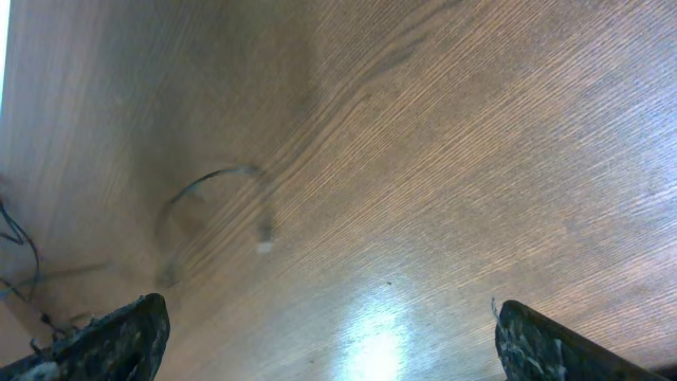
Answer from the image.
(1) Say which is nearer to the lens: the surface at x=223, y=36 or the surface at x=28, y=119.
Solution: the surface at x=223, y=36
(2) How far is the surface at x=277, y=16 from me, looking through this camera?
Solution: 29.3 cm
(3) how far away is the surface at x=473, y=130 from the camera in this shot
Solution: 26.0 cm
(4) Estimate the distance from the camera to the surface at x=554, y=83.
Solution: 22.7 cm
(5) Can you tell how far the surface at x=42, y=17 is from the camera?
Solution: 42.4 cm
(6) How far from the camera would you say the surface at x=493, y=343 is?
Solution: 32.2 cm
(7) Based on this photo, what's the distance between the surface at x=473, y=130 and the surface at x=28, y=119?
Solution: 64.1 cm
